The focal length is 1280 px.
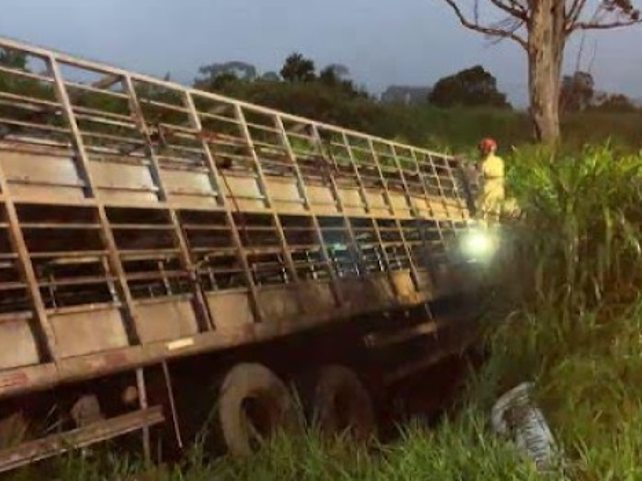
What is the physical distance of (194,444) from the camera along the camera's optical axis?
6978 mm

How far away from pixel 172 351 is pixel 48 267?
0.88m

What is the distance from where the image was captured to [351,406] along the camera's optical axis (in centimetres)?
907

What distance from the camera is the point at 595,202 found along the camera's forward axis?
836cm

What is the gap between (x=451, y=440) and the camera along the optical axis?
6.00 metres

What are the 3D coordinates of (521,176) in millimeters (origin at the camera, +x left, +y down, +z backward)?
(-2316, -739, -14702)

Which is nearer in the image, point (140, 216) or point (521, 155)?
point (140, 216)

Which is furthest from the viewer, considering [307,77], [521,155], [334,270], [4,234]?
[307,77]

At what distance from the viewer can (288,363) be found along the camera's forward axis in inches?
340

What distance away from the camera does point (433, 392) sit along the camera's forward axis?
425 inches

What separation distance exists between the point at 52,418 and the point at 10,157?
1388 mm

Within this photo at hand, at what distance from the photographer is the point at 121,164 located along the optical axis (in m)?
7.17

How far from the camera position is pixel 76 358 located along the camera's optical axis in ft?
19.4

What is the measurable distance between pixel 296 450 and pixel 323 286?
8.33ft

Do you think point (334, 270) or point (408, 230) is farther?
point (408, 230)

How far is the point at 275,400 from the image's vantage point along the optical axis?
7.97 m

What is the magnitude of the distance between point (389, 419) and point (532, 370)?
7.46ft

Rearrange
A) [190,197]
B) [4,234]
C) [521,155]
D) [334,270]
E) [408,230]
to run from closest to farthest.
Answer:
[4,234]
[190,197]
[334,270]
[408,230]
[521,155]

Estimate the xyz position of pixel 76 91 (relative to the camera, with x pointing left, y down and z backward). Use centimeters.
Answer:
(140, -86, -744)

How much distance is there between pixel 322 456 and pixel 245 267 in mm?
1957

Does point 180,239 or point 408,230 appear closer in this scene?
point 180,239

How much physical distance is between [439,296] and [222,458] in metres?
4.82

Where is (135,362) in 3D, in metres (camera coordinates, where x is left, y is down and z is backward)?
(0.91, 0.60, -6.39)
